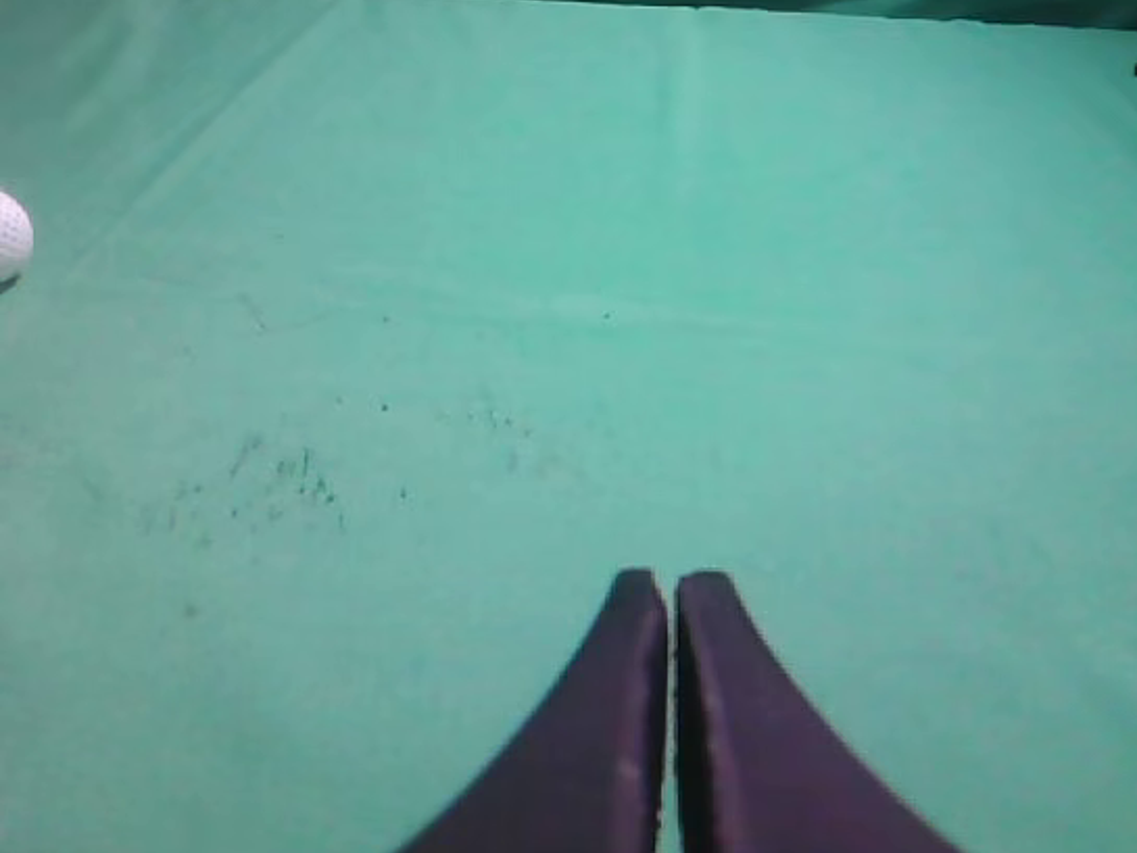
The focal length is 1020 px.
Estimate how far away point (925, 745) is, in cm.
25.9
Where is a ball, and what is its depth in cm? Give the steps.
Location: (9, 236)
Opposite edges: (16, 201), (16, 280)
Span in pixels = 280 - 201 = 79 px
Physical span ~ 3.2 cm
Depth = focal length * physical span / span in pixels = 1020 * 3.2 / 79 = 41.3 cm
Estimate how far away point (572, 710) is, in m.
0.084
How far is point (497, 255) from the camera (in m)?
0.439
